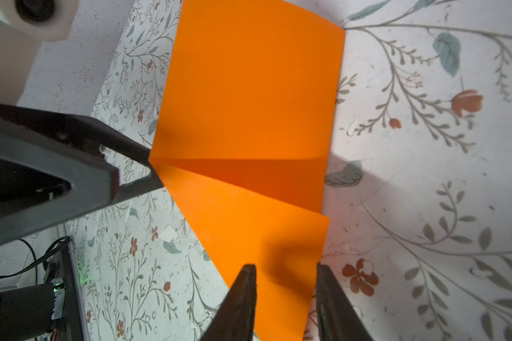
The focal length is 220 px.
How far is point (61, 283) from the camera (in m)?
0.314
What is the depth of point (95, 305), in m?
0.272
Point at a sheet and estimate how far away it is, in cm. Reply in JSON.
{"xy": [246, 83], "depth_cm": 12.5}
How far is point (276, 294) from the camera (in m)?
0.113
